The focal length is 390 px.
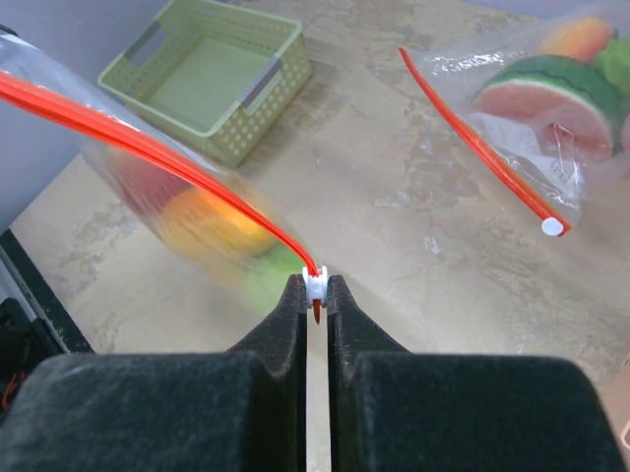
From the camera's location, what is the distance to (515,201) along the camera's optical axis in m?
0.413

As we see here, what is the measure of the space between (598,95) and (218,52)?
578 millimetres

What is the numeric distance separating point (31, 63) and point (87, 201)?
463 millimetres

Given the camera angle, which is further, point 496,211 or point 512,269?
point 496,211

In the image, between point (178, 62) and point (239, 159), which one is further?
point (178, 62)

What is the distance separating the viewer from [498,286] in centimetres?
38.3

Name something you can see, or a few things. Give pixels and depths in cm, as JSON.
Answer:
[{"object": "white slider", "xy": [315, 283], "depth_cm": 13.3}]

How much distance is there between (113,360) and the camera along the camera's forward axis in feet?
0.113

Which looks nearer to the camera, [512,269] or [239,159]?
[512,269]

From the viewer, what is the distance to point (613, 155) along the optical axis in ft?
1.204

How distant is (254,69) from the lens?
62.9 cm

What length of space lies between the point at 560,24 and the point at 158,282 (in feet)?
1.878

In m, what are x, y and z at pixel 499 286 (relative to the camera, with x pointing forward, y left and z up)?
(0.383, -0.177, -0.045)

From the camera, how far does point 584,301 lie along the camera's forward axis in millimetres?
355

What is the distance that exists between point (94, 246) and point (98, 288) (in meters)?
0.075

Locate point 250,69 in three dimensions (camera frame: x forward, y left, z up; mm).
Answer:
(631, 117, 283)

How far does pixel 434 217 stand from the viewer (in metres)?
0.433

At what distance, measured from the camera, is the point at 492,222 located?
0.411 m
